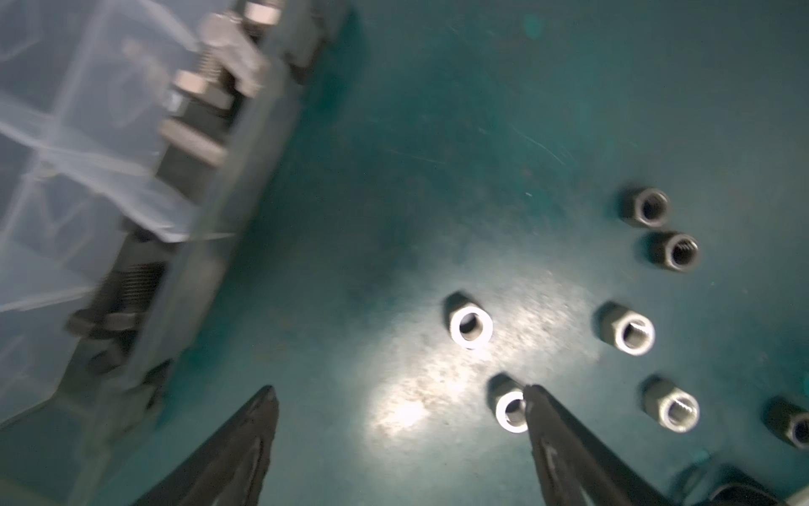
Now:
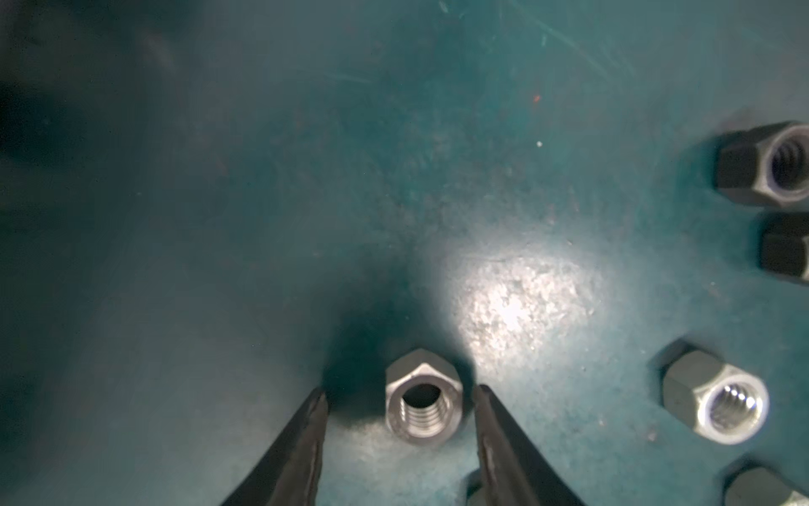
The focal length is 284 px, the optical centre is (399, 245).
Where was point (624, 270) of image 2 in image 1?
[576, 260]
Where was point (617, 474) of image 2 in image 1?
[579, 381]
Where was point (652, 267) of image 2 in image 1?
[590, 259]
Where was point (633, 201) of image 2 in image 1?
[578, 224]
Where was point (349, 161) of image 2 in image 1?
[433, 201]
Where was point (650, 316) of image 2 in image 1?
[591, 286]
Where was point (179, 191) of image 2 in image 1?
[347, 214]
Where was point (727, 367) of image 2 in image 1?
[631, 312]
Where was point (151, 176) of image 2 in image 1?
[334, 206]
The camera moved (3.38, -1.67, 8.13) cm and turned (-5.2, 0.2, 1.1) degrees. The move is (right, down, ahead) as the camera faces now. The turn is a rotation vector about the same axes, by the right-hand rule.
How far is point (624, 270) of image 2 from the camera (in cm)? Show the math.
Same point in image 1: (576, 260)
Lens distortion: small
With the camera's turn undone = (576, 260) rotated by (5.2, -0.2, -1.1) degrees = (575, 231)
Parallax in x = 575 - 624 = -49 px
Pixels from centre = 575 - 399 = 176 px
Depth = (focal length * move right - pixels from centre * move ahead) / parallax = (284 * 3.38 - 176 * 8.13) / (-49) = (959.92 - 1430.88) / (-49) = -470.96 / (-49) = 9.6 cm
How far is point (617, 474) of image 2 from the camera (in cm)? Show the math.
Same point in image 1: (579, 381)
Lens distortion: small, but non-square pixels can throw off triangulation
Estimated depth: about 10.3 cm
